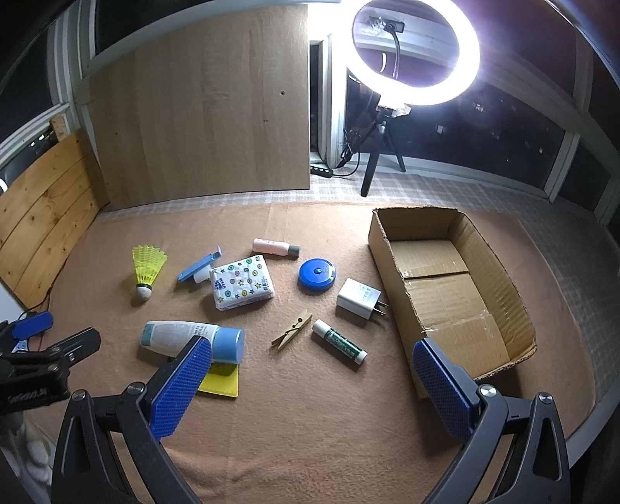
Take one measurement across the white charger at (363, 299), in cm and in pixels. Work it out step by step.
Actual size ≈ 3.7 cm
Edge pixels: (356, 314), (369, 287)
Size in pixels = √((369 - 356)² + (314 - 287)²) = 30 px
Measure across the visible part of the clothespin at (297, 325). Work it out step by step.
Actual size ≈ 5.9 cm
Edge pixels: (275, 348), (310, 313)
Size in pixels = √((310 - 275)² + (348 - 313)²) = 49 px
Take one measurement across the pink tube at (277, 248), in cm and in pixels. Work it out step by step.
Actual size ≈ 7.2 cm
Edge pixels: (252, 243), (299, 253)
Size in pixels = √((299 - 252)² + (253 - 243)²) = 48 px
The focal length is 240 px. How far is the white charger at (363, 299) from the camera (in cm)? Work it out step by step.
Depth = focal length · actual size / size in pixels = 240 · 3.7 / 30 = 29.6 cm
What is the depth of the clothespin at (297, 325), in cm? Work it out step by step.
Depth = focal length · actual size / size in pixels = 240 · 5.9 / 49 = 28.9 cm
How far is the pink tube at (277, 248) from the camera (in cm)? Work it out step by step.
Depth = focal length · actual size / size in pixels = 240 · 7.2 / 48 = 36.0 cm
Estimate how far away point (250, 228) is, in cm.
40.0
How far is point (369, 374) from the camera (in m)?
0.241
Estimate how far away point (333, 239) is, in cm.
37.8
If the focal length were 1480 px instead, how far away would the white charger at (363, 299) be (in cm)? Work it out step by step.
Depth = focal length · actual size / size in pixels = 1480 · 3.7 / 30 = 182.5 cm
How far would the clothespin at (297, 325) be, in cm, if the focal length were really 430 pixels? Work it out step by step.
Depth = focal length · actual size / size in pixels = 430 · 5.9 / 49 = 51.8 cm
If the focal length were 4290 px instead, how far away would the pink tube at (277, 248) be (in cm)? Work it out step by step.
Depth = focal length · actual size / size in pixels = 4290 · 7.2 / 48 = 643.5 cm
